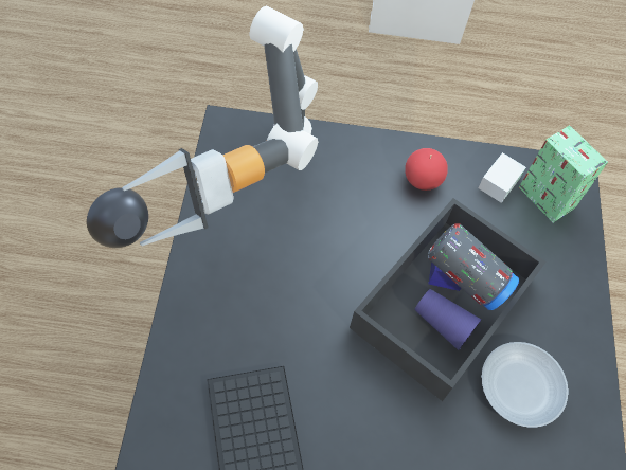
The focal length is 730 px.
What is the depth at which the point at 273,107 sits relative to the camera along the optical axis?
115.1 cm

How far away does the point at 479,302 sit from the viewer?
4.100 feet

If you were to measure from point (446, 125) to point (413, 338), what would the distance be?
1.356m

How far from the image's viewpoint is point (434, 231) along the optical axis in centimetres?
136.4

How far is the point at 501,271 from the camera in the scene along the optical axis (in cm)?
122.7

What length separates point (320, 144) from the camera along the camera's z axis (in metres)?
1.491

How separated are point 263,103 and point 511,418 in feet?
5.124

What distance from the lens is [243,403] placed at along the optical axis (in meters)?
1.209

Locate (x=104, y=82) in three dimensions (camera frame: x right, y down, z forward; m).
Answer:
(-0.717, -0.526, 2.498)

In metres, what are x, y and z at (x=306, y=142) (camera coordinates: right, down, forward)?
(-0.010, -0.144, 1.136)

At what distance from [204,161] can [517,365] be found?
64.9 centimetres

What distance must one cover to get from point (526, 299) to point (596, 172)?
0.261m

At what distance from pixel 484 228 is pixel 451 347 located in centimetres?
22.7

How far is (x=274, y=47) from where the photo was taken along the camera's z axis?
113.1 cm

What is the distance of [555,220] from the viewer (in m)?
1.434

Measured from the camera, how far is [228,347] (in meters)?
1.270

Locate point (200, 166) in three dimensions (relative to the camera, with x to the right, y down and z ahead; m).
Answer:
(-0.163, -0.099, 1.060)

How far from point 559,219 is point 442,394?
451 mm
